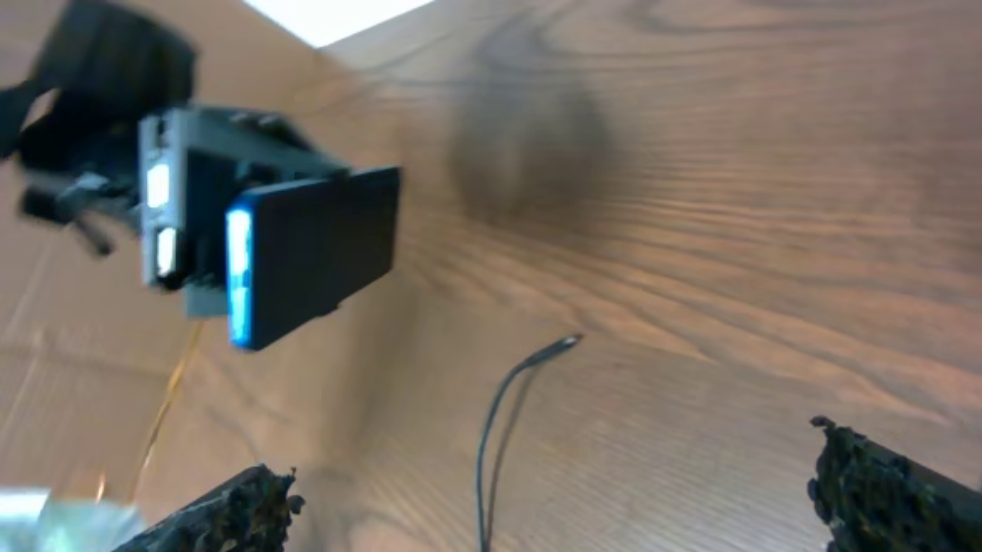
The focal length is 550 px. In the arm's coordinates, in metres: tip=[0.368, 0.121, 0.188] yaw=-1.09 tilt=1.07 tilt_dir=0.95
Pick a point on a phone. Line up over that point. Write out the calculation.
Phone: at (310, 251)
Going straight down, the gripper lands at: (826, 545)
Gap right in the image ≈ -0.172 m
Gap up in the image ≈ 0.134 m
Image right, in the arm's axes = (cos(yaw), sin(yaw)) = (cos(-1.09), sin(-1.09)) = (0.462, -0.887)
Image up, in the arm's axes = (-sin(yaw), cos(yaw)) = (0.887, 0.462)
Move = gap right · image right + gap up · image up = -0.172 · (0.462, -0.887) + 0.134 · (0.887, 0.462) = (0.039, 0.214) m
New position = tip + move = (0.368, 0.121) + (0.039, 0.214) = (0.407, 0.335) m
Distance to move = √(0.039² + 0.214²) = 0.218 m
Already lined up (within 0.02 m)? 0.218 ≥ 0.02, so no
